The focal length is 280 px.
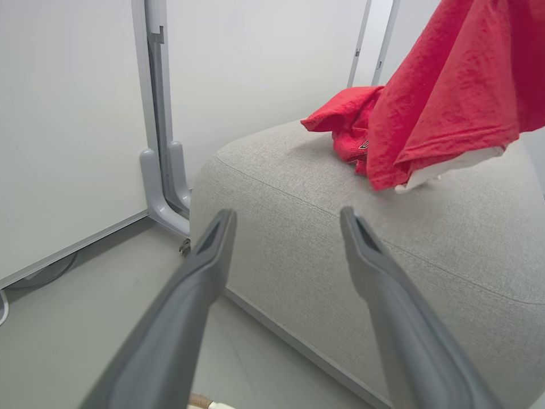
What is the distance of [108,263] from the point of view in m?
0.684

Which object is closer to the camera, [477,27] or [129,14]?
[477,27]

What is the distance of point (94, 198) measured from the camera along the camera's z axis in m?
0.617

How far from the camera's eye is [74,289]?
618 mm

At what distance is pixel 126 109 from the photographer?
59.3 cm

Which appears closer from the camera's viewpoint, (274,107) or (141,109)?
(141,109)

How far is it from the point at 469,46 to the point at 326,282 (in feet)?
0.954

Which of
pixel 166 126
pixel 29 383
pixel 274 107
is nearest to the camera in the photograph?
pixel 29 383

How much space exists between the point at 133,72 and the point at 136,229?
0.414 metres

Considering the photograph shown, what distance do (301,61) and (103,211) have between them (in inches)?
32.27

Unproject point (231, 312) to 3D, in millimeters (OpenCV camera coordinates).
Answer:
(-86, 229, 601)

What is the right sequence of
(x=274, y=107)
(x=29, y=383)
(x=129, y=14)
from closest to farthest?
1. (x=29, y=383)
2. (x=129, y=14)
3. (x=274, y=107)

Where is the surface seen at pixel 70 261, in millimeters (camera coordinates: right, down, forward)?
(-471, 132, 675)

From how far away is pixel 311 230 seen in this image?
0.352m

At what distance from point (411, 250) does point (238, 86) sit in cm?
70.6

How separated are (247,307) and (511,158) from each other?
593 millimetres

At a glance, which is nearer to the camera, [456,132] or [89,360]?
[456,132]

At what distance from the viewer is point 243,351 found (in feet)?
1.744

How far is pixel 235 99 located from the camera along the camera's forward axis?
0.830 m

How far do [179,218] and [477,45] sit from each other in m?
0.681

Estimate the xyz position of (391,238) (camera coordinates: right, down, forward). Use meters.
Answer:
(0.138, 0.039, 0.309)

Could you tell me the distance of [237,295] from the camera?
49.5 centimetres

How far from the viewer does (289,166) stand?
16.21 inches
